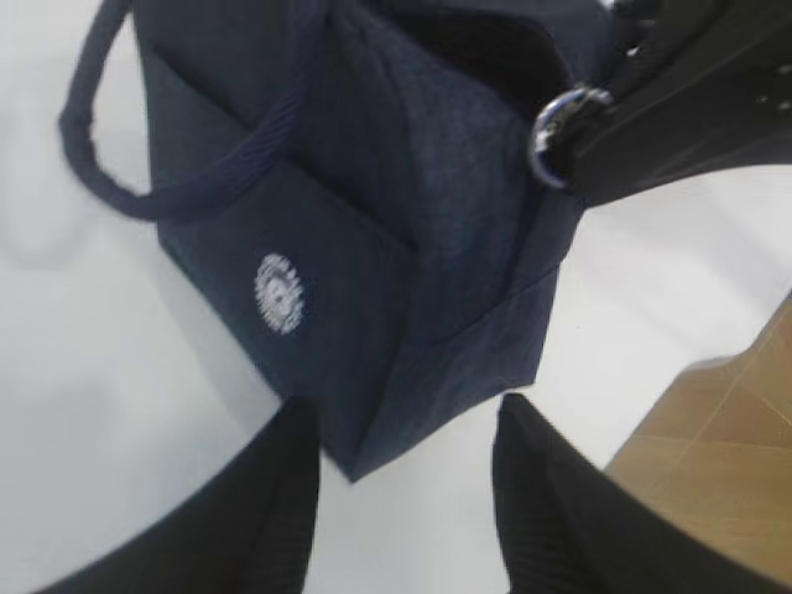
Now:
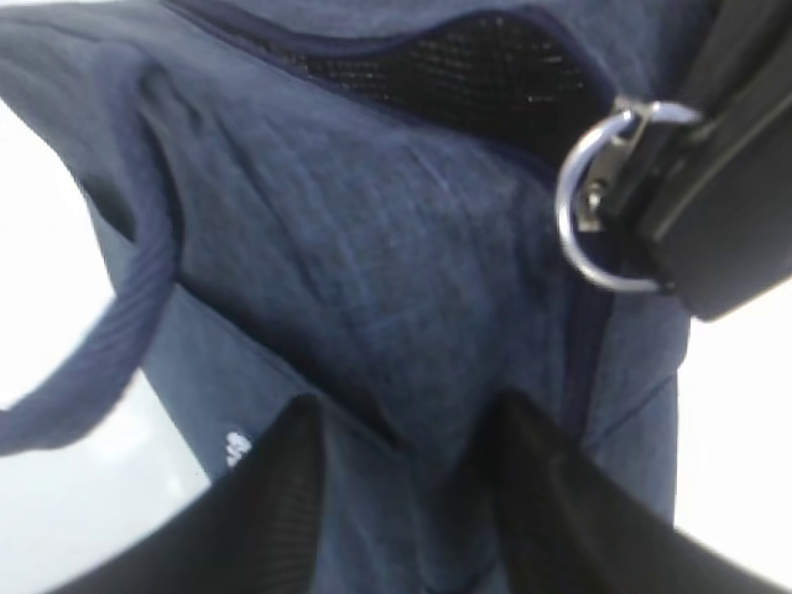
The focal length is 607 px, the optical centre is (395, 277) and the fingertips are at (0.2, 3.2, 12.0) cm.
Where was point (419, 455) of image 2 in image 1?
[429, 253]
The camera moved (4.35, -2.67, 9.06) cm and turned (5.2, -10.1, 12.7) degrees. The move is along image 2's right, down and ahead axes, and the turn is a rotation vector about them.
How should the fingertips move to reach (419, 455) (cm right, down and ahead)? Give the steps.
Match in image 1: (429, 253)
Lens distortion: small
With the camera's turn undone = (429, 253) rotated by (-5.2, 10.1, -12.7) degrees = (538, 289)
Shift in y = 289 - 455 = -166 px
Pixels from centre = 289 - 277 = 12 px
Depth = (focal length * move down - pixels from centre * move ahead) / shift = (607 * (-2.67) - 12 * 9.06) / (-166) = (-1620.69 - 108.72) / (-166) = -1729.41 / (-166) = 10.4 cm
Right of the camera = (x - centre x) * depth / focal length = (419 - 395) * 10.4 / 607 = 0.4 cm
Down from the camera = (y - centre y) * depth / focal length = (455 - 277) * 10.4 / 607 = 3.0 cm
From the fingertips = (right, down, depth) - fingertips = (0.4, 3.0, 10.4) - (0.2, 3.2, 12.0) = (0.2, -0.2, -1.6) cm
Would the fingertips close on that exact spot? yes
